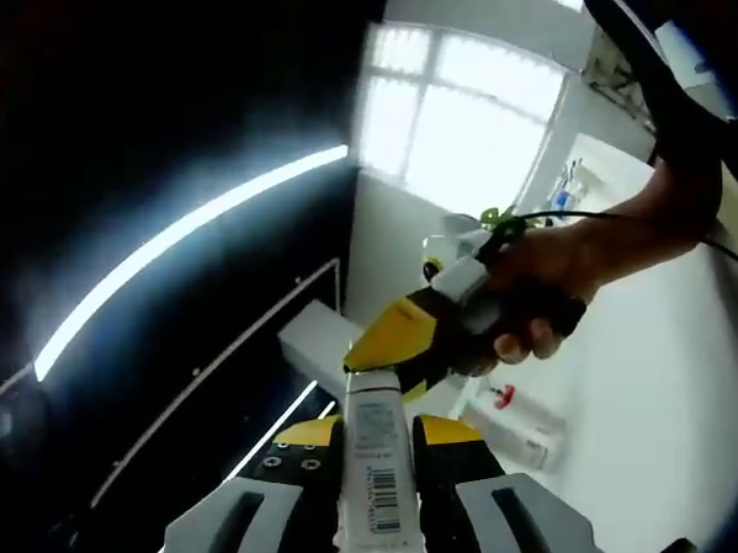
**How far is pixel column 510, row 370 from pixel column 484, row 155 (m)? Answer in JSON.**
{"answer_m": 2.0}

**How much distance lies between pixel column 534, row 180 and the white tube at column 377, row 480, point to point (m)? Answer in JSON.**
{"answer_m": 2.4}

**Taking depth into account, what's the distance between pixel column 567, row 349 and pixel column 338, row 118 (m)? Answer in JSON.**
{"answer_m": 2.9}

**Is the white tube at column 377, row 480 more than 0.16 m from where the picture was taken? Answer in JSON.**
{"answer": false}

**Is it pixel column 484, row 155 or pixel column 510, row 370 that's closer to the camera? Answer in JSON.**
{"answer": "pixel column 510, row 370"}

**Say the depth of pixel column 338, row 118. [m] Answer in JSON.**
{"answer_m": 2.5}

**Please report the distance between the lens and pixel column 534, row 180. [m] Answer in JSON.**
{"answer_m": 1.8}

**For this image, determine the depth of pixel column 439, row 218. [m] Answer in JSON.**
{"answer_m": 2.6}

